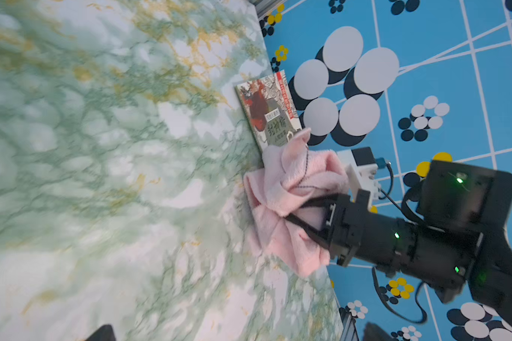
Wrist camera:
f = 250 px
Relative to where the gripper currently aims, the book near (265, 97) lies 0.059 metres right and 0.029 metres up.
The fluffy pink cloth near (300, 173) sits 0.250 metres from the gripper's fingertips.
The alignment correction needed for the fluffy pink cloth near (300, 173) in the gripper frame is 0.084 metres right and 0.032 metres down.
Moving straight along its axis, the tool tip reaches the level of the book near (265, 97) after 0.429 metres.
